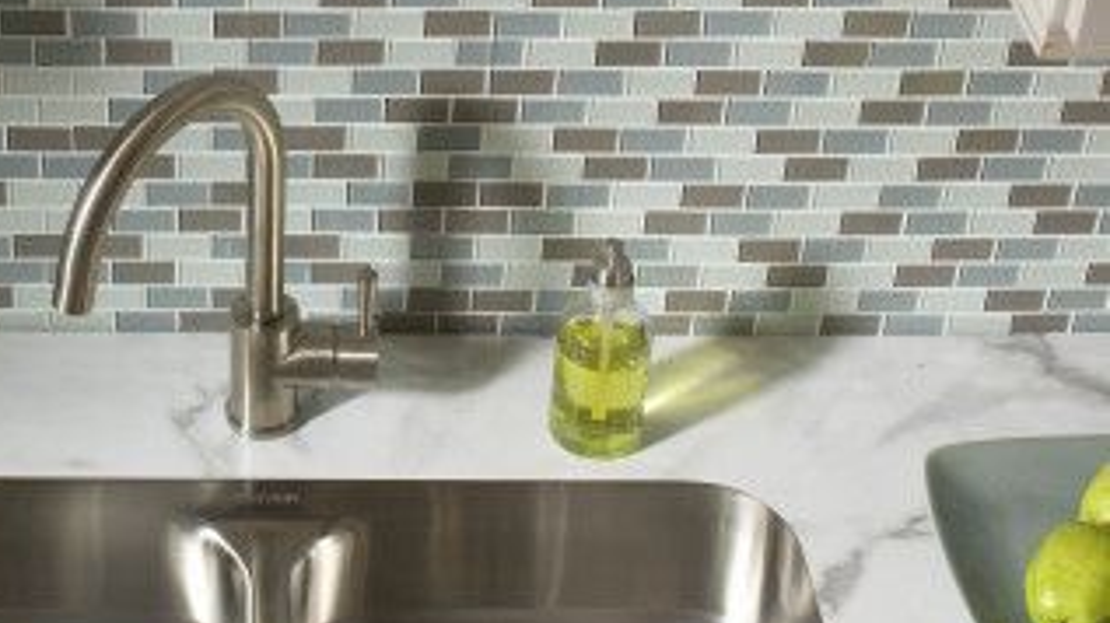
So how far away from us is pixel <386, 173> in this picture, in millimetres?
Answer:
2584 millimetres
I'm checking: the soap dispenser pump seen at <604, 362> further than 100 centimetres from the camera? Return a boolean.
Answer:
True
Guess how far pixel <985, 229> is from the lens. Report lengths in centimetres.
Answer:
262.3 centimetres
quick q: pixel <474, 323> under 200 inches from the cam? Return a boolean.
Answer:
True
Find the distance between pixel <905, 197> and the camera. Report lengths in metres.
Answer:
2.604 metres
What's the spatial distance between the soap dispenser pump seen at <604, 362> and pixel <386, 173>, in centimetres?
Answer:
21.1 centimetres
